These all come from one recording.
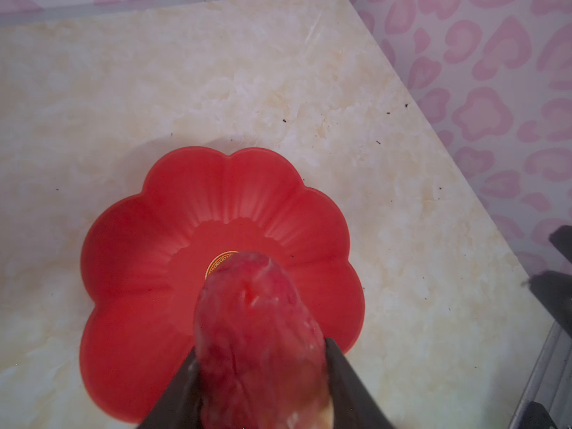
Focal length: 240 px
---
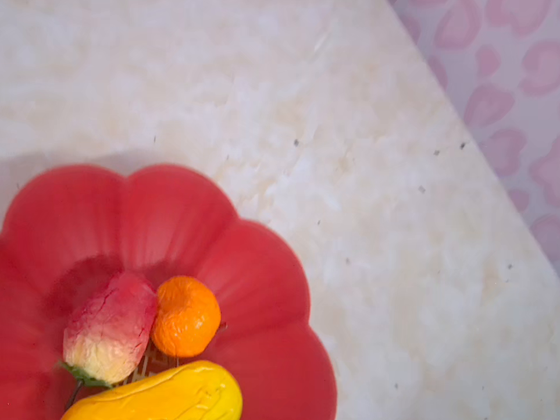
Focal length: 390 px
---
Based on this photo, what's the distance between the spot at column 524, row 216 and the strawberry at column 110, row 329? 62cm
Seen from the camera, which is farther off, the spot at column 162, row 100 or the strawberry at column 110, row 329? The spot at column 162, row 100
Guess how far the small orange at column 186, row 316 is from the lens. 24cm
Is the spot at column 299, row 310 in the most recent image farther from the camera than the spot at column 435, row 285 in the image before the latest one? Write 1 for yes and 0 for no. 0
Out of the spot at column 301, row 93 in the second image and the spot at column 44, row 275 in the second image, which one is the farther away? The spot at column 301, row 93 in the second image
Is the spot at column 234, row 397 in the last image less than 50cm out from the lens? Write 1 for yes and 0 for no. 1
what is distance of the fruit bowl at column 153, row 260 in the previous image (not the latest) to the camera 22cm
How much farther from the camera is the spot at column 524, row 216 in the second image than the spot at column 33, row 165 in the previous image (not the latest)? 44cm
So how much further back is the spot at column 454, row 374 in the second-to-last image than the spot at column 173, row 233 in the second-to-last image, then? 11cm
